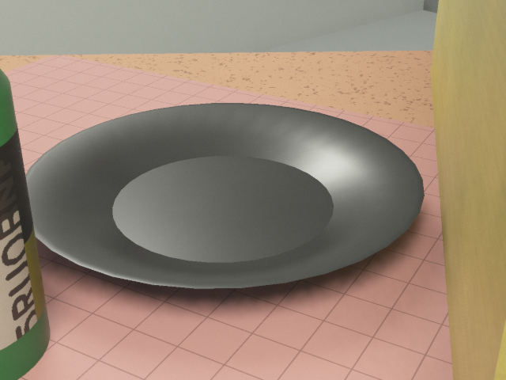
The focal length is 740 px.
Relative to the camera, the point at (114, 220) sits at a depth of 32.9 cm.
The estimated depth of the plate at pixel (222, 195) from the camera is 35.0 cm.
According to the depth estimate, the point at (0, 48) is 280.7 cm from the camera.
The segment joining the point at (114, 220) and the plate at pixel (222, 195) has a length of 5.3 cm.
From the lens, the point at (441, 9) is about 46.3 cm away.
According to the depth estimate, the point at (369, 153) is 36.5 cm from the camera.
